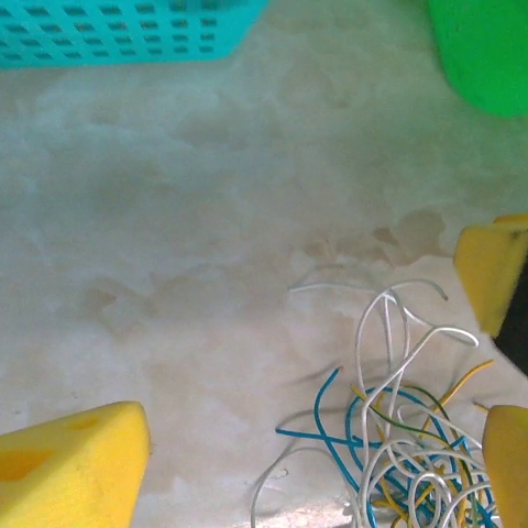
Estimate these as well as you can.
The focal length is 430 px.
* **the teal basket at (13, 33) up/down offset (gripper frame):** 3.1 inches up
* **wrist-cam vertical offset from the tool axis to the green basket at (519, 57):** 2.8 inches up
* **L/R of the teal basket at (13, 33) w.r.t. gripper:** Left
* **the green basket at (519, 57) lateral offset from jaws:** 3.3 inches right
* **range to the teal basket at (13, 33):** 5.7 inches
